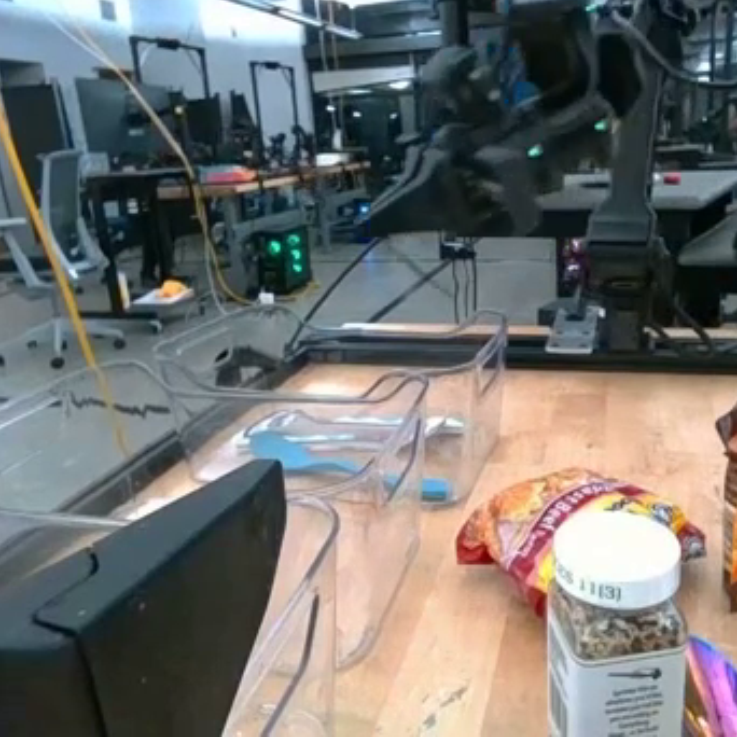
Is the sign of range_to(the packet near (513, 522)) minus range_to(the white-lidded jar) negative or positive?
Positive
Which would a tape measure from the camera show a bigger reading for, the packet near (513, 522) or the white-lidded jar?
The packet
